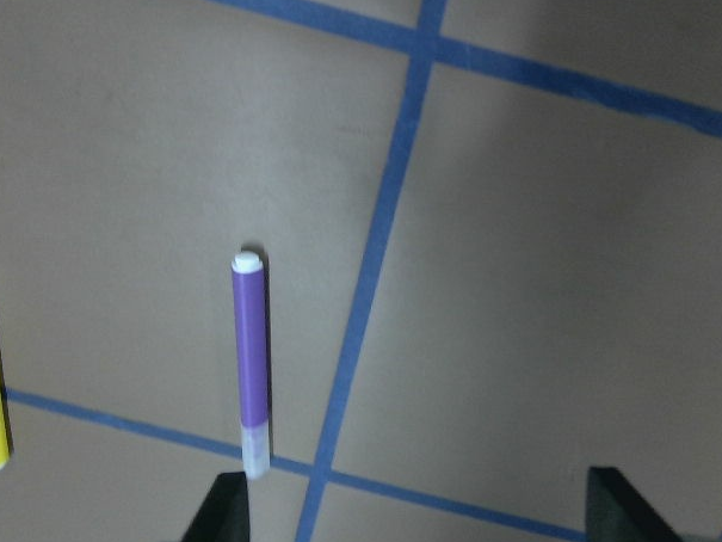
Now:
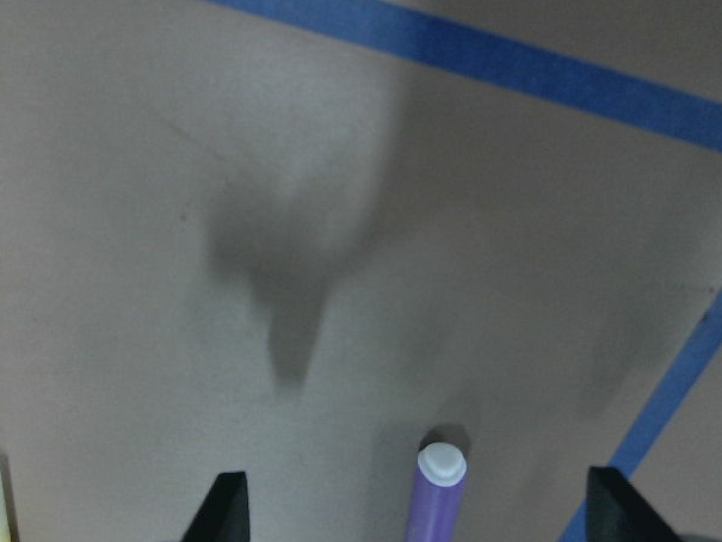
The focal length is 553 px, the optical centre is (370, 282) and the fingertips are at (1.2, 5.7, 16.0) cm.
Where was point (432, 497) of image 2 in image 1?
[240, 282]
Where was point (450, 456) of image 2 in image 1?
[249, 256]
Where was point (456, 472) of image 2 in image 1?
[252, 265]
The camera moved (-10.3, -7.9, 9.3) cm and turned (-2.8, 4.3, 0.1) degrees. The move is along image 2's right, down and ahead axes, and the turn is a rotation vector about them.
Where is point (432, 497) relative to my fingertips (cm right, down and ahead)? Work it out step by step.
Same point in image 1: (240, 282)
Lens distortion: small
Corrected for the turn = (240, 282) rotated by (2.8, -4.3, -0.1) degrees = (195, 255)
Disparity in y = 255 − 497 = -242 px
Pixels from centre = 255 − 282 = -27 px
Depth = (focal length × move down − pixels from centre × move ahead) ÷ disparity = (553 × (-7.9) − (-27) × 9.3) ÷ (-242) = (-4368.7 − (-251.1)) ÷ (-242) = -4117.6 ÷ (-242) = 17.0 cm
Right of the camera = (x − centre x) × depth ÷ focal length = (432 − 370) × 17.0 ÷ 553 = 1.9 cm
Down from the camera = (y − centre y) × depth ÷ focal length = (497 − 282) × 17.0 ÷ 553 = 6.6 cm
From the fingertips = (right, down, depth) − fingertips = (1.9, 6.6, 17.0) − (1.2, 5.7, 16.0) = (0.7, 0.9, 1.0) cm
Is that point where the fingertips would close? maybe
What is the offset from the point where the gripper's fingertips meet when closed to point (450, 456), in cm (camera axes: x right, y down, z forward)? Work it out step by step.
Same point in image 1: (249, 256)
Lens distortion: small
Corrected for the turn = (249, 256) rotated by (2.8, -4.3, -0.1) degrees = (204, 228)
Disparity in x = 204 − 450 = -246 px
Pixels from centre = 204 − 370 = -166 px
Depth = (focal length × move right − pixels from centre × move ahead) ÷ disparity = (553 × (-10.3) − (-166) × 9.3) ÷ (-246) = (-5695.9 − (-1543.8)) ÷ (-246) = -4152.1 ÷ (-246) = 16.9 cm
Right of the camera = (x − centre x) × depth ÷ focal length = (450 − 370) × 16.9 ÷ 553 = 2.4 cm
Down from the camera = (y − centre y) × depth ÷ focal length = (456 − 282) × 16.9 ÷ 553 = 5.3 cm
From the fingertips = (right, down, depth) − fingertips = (2.4, 5.3, 16.9) − (1.2, 5.7, 16.0) = (1.2, -0.4, 0.9) cm
Is that point where the fingertips would close? maybe
